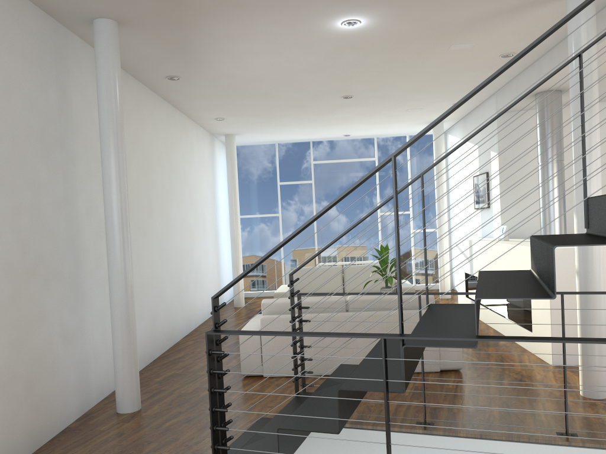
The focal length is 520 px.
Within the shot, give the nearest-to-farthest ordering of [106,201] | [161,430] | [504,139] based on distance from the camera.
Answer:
[161,430] → [106,201] → [504,139]

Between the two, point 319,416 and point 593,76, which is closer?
point 319,416

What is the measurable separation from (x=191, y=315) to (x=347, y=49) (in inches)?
130

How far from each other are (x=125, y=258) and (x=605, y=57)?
3599mm

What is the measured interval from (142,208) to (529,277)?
3232mm

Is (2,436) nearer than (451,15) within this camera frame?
Yes

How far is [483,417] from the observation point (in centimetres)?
288

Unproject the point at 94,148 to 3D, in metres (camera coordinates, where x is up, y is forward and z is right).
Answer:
(0.63, 3.58, -1.42)

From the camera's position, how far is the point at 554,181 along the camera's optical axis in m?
4.73

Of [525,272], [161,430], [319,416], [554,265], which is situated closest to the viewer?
[554,265]

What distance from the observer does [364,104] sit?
584cm

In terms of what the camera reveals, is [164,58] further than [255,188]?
No

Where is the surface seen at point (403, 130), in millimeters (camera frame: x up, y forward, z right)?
(1608, 7676, 1476)

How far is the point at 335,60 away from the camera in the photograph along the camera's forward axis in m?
4.20

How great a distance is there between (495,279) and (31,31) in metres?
2.73

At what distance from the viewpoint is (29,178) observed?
279 cm

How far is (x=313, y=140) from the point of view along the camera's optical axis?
8.19 meters

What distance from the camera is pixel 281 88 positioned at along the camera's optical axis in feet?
16.3

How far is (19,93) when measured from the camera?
8.97 ft

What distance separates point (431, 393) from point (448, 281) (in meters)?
4.04

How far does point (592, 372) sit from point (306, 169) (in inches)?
227

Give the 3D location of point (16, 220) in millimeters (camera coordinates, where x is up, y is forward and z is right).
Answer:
(101, 2655, -1451)

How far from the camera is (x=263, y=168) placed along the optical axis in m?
8.28
